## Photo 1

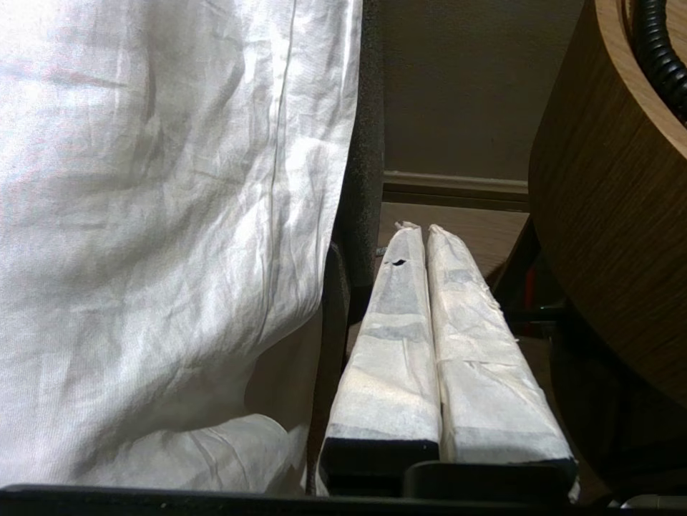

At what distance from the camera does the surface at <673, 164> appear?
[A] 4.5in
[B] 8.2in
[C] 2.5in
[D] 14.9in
B
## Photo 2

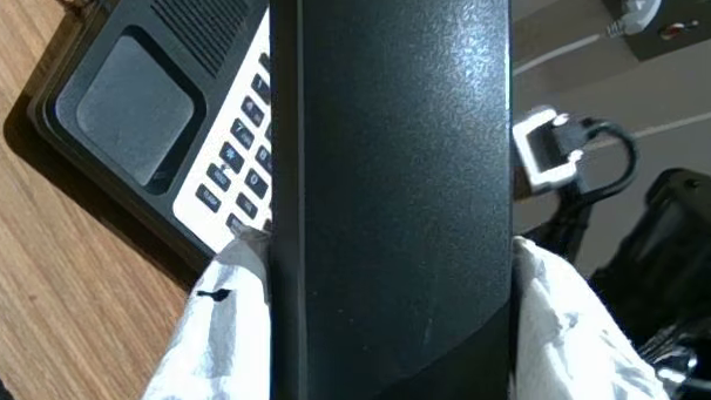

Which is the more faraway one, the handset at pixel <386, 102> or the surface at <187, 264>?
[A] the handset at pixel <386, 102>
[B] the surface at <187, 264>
B
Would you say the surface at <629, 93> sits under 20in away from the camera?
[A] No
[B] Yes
A
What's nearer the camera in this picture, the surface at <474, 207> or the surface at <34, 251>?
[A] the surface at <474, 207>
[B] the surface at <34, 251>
A
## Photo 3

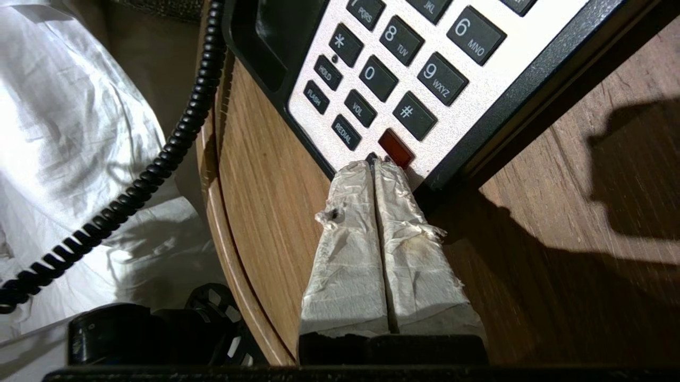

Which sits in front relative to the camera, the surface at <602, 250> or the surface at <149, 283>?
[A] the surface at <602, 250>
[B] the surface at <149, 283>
A
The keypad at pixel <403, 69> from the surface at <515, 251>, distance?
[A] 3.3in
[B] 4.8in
A
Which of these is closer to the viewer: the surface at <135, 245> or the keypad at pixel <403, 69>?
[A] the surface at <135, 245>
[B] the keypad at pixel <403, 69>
B
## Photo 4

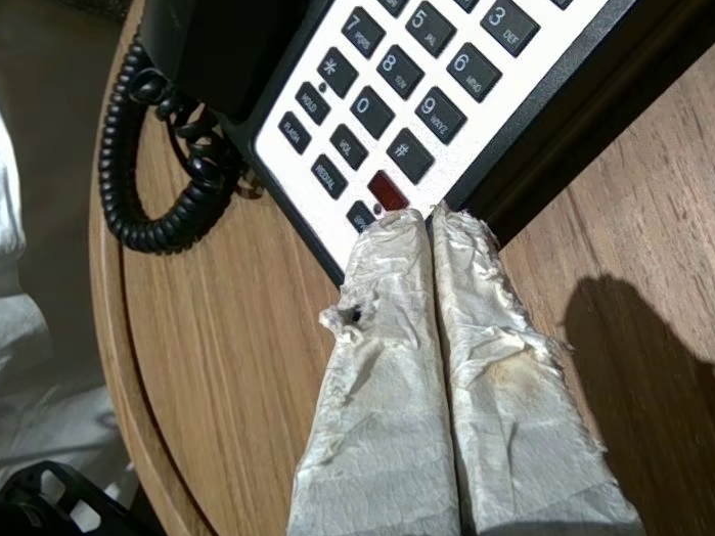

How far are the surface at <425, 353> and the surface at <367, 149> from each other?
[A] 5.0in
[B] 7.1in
A
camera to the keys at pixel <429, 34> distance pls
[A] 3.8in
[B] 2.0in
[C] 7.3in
C
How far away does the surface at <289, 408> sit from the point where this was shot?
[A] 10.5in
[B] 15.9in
A
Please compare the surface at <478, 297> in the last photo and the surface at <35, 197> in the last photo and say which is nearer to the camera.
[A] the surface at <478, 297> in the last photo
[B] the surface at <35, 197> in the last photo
A
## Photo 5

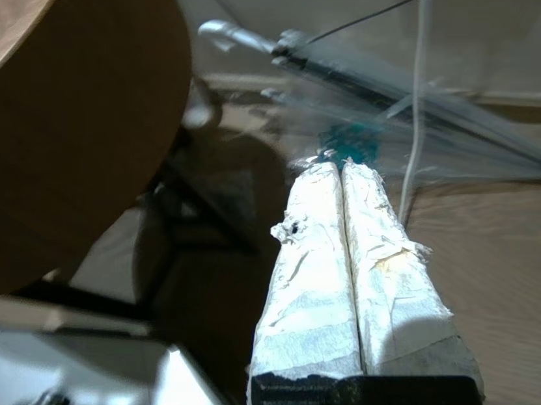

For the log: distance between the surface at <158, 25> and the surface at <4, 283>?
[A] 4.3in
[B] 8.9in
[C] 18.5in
B
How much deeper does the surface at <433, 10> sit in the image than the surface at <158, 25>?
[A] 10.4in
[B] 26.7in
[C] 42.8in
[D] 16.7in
A
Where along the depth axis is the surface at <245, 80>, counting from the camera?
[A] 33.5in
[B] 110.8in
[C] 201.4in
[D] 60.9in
A
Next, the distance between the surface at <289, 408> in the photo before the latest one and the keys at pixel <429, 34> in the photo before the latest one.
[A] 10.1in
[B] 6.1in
B
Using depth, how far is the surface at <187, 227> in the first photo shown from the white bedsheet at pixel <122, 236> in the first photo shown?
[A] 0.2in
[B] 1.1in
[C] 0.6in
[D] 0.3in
B
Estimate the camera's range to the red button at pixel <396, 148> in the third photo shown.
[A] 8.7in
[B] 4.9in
B
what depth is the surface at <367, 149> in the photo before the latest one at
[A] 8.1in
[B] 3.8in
A
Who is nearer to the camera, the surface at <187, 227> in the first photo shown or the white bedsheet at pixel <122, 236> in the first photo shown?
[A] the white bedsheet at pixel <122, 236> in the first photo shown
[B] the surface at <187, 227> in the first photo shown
A
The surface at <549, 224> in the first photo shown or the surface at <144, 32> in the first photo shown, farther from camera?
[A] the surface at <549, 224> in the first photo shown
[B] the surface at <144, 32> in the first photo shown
A
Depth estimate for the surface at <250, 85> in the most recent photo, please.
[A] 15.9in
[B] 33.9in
B
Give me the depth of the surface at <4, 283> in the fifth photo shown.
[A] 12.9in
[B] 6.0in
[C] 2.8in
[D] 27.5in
A
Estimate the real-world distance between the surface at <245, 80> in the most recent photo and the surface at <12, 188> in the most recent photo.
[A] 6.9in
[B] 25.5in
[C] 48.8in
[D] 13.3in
B
